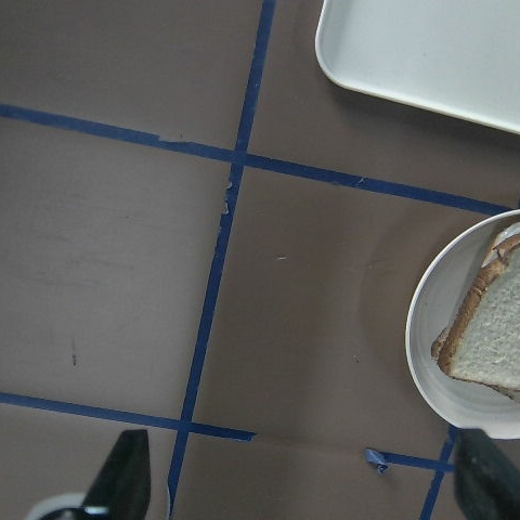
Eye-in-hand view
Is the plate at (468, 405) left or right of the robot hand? right
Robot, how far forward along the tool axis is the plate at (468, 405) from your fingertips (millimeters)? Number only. 273
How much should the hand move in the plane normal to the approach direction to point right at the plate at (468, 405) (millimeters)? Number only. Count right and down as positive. [170, 100]
